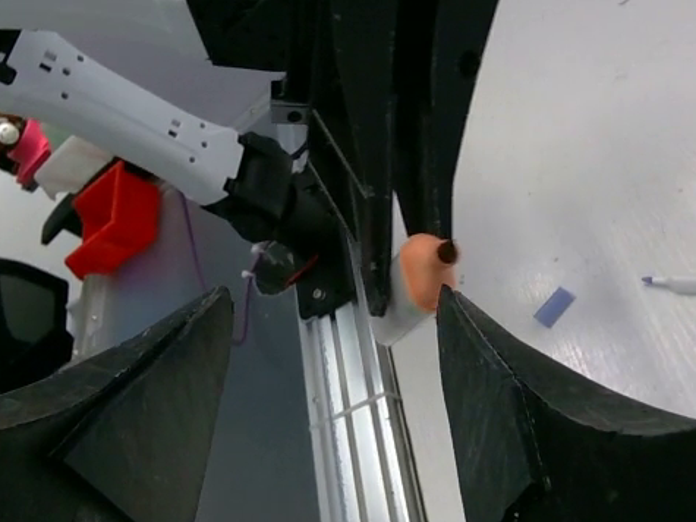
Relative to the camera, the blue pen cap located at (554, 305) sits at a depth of 434 mm.
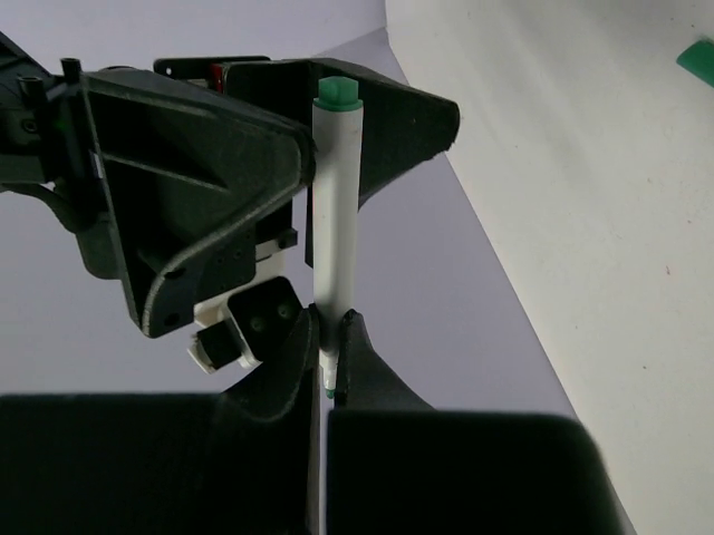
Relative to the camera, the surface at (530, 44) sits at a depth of 355 mm.
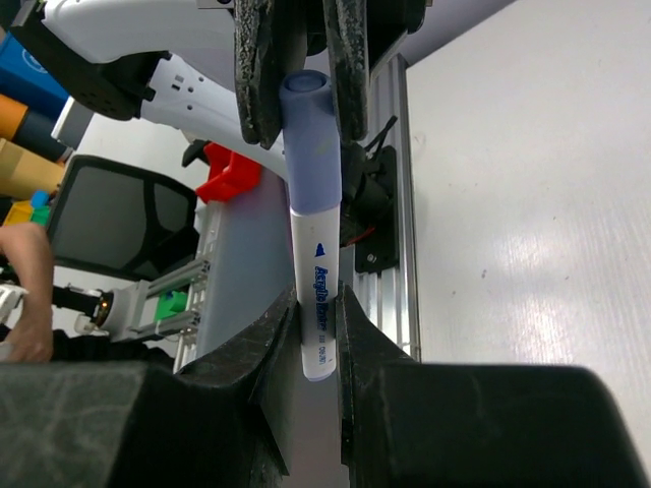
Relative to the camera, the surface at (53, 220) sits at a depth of 1283 mm.
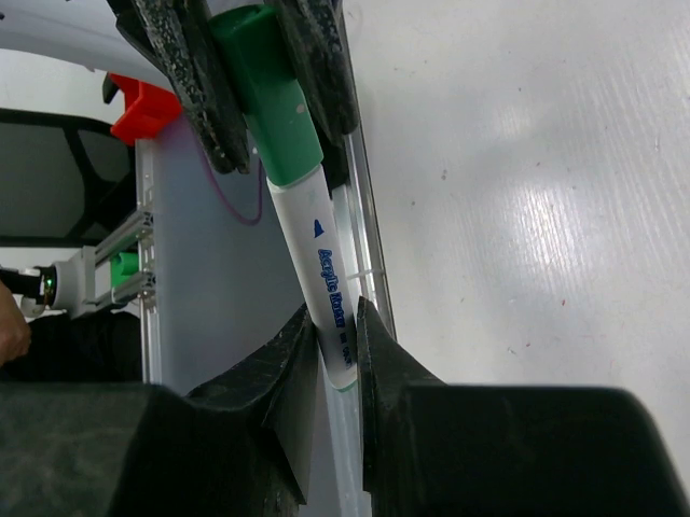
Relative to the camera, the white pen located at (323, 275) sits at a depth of 110 mm.
